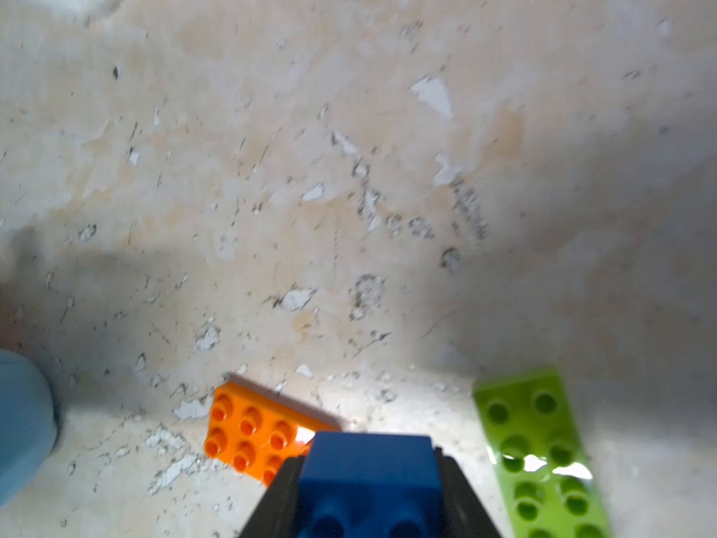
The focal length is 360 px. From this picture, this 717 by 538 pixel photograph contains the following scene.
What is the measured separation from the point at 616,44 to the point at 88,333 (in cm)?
28.3

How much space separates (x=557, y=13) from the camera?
0.430 feet

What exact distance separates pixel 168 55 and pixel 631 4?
0.201 meters

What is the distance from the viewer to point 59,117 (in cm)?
21.2

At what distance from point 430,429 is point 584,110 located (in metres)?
0.127

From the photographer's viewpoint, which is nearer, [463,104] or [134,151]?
[463,104]

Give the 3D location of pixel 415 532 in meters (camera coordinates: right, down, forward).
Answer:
(0.012, 0.050, 0.074)

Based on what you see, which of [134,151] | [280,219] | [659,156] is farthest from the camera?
[134,151]

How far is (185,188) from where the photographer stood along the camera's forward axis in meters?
0.185

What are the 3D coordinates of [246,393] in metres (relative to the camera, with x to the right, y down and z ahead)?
(-0.053, 0.055, 0.171)

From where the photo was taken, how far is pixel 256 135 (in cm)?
17.1

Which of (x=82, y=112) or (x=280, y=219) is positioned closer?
(x=280, y=219)

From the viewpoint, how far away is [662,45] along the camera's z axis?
0.122 m

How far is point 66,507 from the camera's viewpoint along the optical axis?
22.2cm

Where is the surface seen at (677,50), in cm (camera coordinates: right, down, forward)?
(10.6, -6.7, 12.1)

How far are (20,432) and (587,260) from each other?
11.03 inches

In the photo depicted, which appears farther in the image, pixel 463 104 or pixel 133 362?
pixel 133 362

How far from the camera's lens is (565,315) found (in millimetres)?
134

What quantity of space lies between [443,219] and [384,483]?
0.319 ft

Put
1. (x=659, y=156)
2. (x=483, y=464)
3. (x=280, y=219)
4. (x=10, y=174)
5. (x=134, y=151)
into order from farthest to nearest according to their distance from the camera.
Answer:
(x=10, y=174), (x=134, y=151), (x=280, y=219), (x=483, y=464), (x=659, y=156)

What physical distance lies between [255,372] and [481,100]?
0.487 ft

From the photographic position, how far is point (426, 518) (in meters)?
0.073

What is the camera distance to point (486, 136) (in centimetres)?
14.0
